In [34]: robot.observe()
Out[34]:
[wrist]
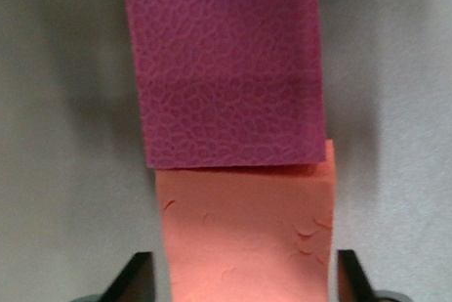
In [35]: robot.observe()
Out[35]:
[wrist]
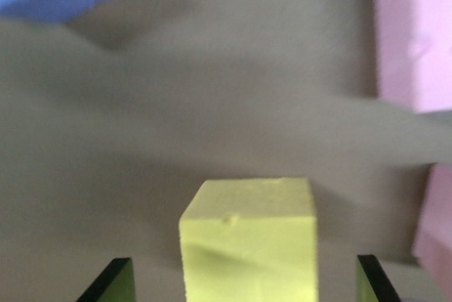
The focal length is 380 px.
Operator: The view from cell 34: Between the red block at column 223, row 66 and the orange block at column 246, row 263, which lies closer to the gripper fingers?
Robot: the orange block
